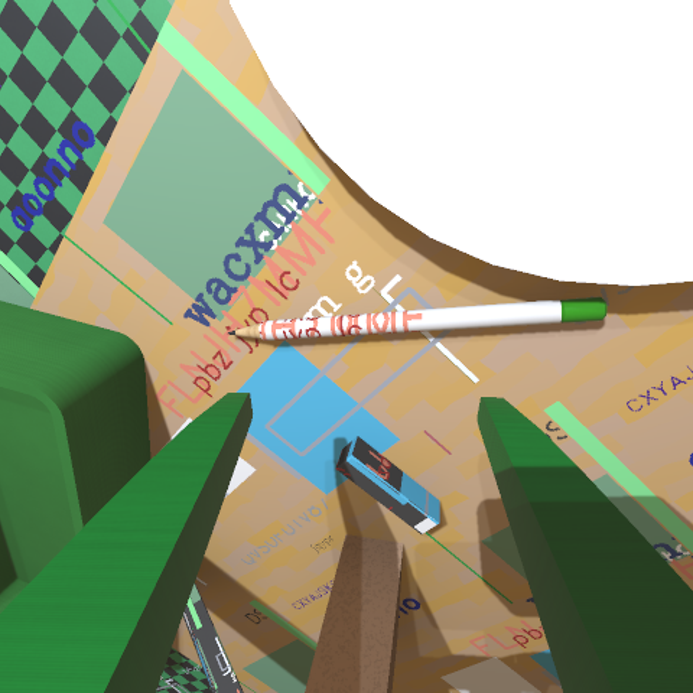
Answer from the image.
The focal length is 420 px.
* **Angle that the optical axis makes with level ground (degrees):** 61°
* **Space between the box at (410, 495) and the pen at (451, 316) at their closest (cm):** 5.2 centimeters
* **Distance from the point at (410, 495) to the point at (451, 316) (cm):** 8.8 centimeters
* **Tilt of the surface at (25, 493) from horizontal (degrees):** 0°
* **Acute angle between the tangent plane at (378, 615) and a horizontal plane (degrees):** 90°
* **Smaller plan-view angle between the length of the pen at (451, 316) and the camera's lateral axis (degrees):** 9°
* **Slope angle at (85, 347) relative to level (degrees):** 90°
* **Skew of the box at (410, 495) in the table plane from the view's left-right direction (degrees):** 39°
